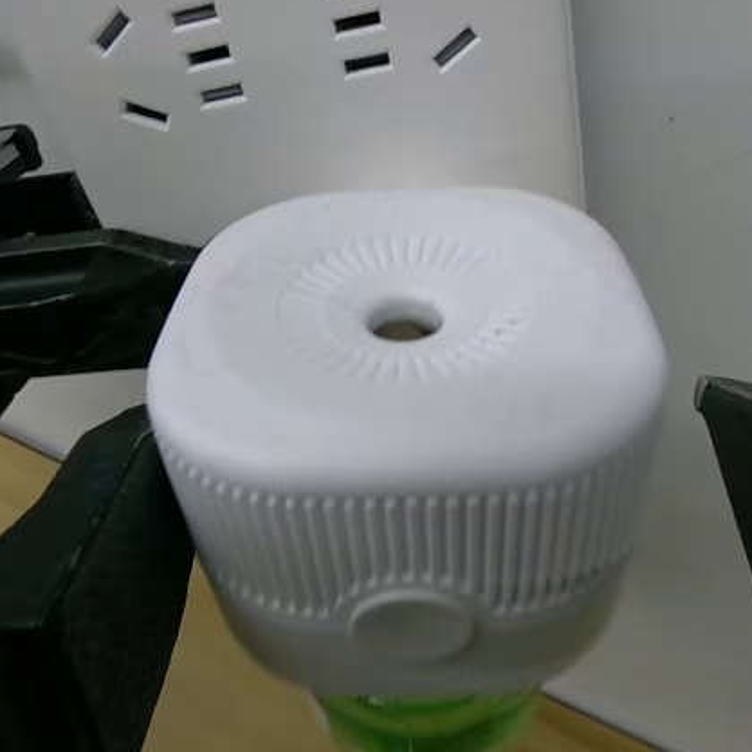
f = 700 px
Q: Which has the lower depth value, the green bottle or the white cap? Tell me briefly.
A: The white cap, it seems.
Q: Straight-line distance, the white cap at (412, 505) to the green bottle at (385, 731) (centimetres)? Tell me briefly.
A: Estimated: 5.6 centimetres.
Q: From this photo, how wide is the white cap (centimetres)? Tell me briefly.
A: About 4.9 centimetres.
